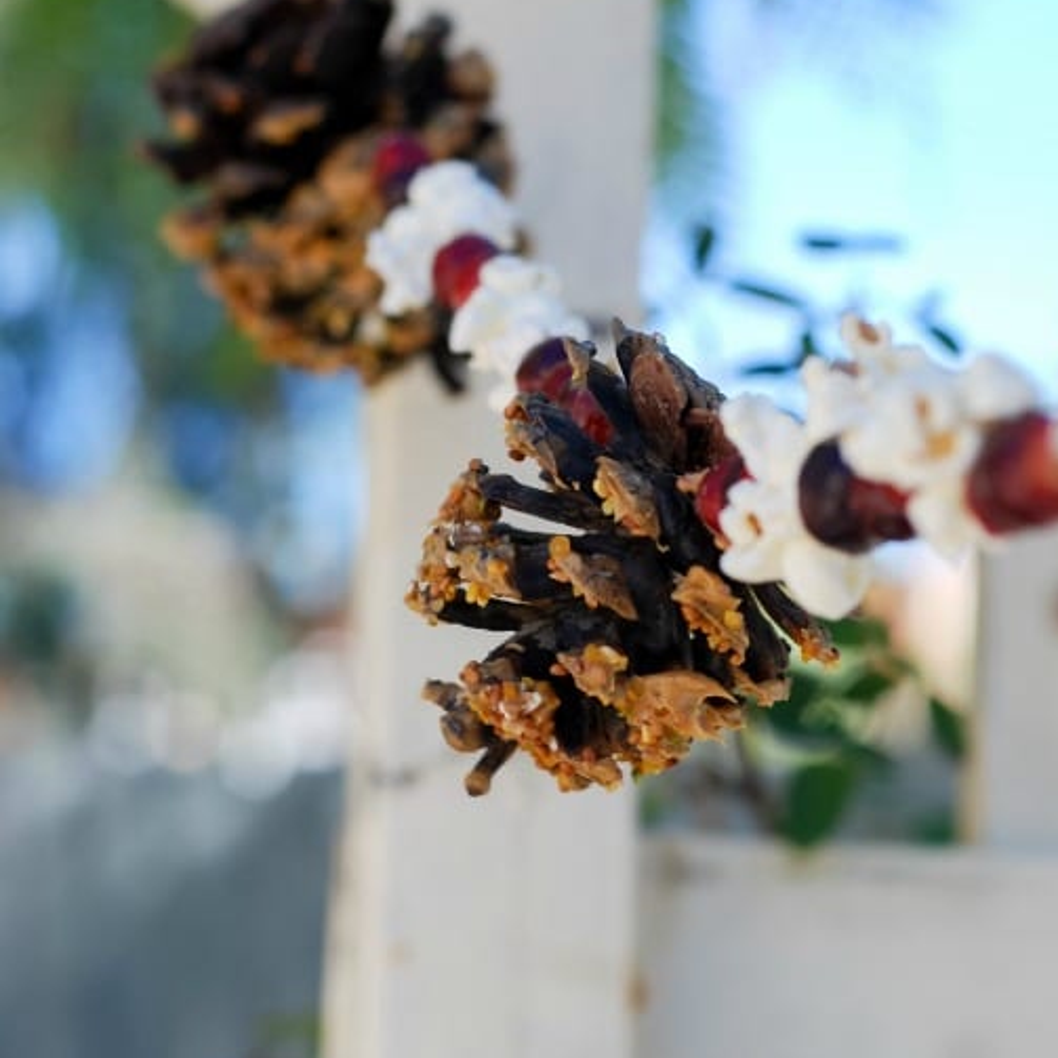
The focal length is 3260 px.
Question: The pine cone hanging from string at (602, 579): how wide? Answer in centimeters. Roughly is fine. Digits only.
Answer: 5

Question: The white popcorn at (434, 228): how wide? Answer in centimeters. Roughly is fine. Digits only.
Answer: 2

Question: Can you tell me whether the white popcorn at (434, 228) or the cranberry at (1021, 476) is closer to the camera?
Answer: cranberry

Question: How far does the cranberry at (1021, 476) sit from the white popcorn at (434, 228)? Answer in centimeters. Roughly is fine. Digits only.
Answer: 21

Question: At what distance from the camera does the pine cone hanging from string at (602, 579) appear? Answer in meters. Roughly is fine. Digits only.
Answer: 0.41

